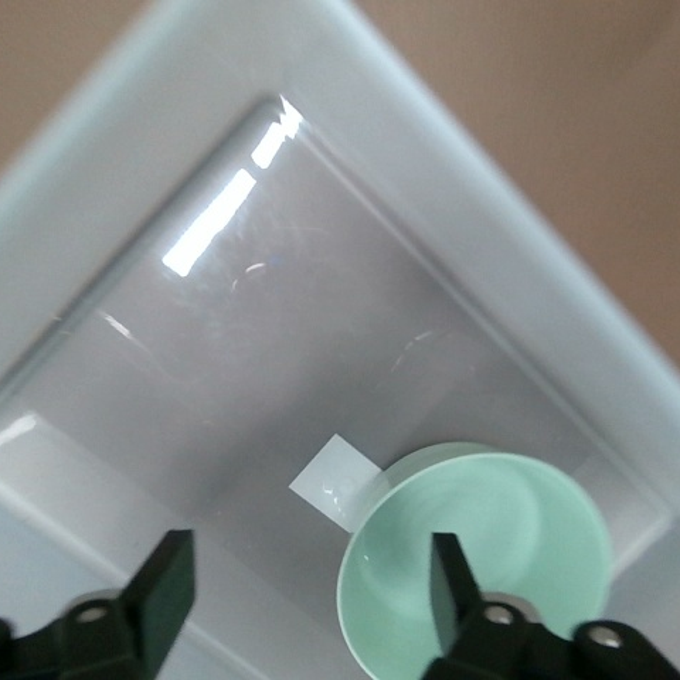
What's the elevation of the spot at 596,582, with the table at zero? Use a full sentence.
The spot at 596,582 is 1.5 inches above the table.

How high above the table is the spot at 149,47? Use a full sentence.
Measured up from the table, the spot at 149,47 is at 3.9 inches.

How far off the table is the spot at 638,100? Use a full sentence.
Relative to the table, the height of the spot at 638,100 is 0.0 inches.

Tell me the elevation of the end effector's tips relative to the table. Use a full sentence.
To bring its tips level with the table, the hand must descend 3.7 inches.

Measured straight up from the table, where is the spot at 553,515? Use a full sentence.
Measured up from the table, the spot at 553,515 is at 0.8 inches.

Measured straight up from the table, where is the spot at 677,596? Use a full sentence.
Relative to the table, the height of the spot at 677,596 is 0.9 inches.

